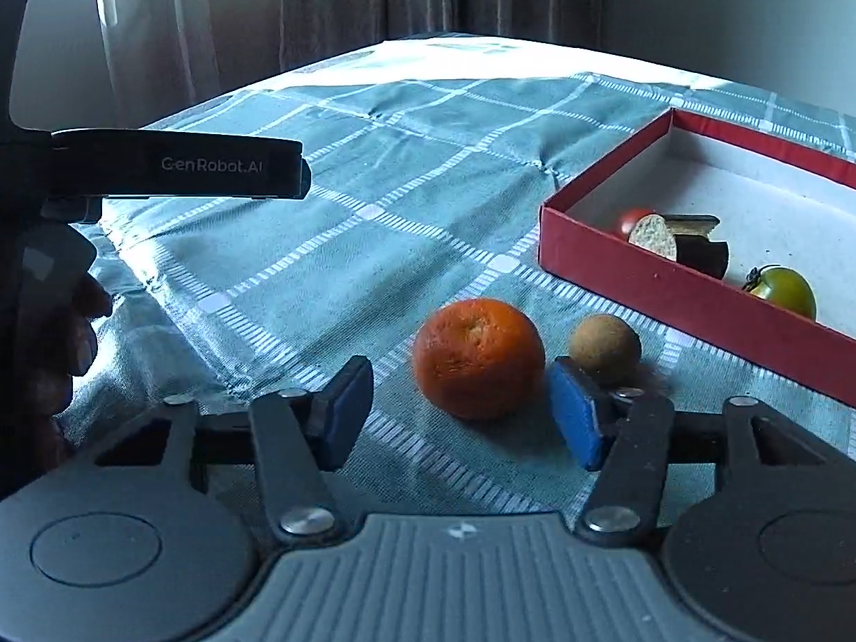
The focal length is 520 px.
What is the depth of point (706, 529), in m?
0.05
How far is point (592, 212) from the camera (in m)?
0.27
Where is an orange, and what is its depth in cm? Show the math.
Pixel: (479, 358)
Edges: (412, 359), (545, 359)
Apparent size = 545 - 412 = 133 px
Physical size ≈ 4.5 cm
Depth = focal length * physical size / apparent size = 520 * 4.5 / 133 = 17.6 cm
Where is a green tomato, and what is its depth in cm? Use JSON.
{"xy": [780, 286], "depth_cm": 17.7}
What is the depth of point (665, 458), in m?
0.07
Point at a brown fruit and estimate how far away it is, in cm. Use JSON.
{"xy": [603, 346], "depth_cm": 17.4}
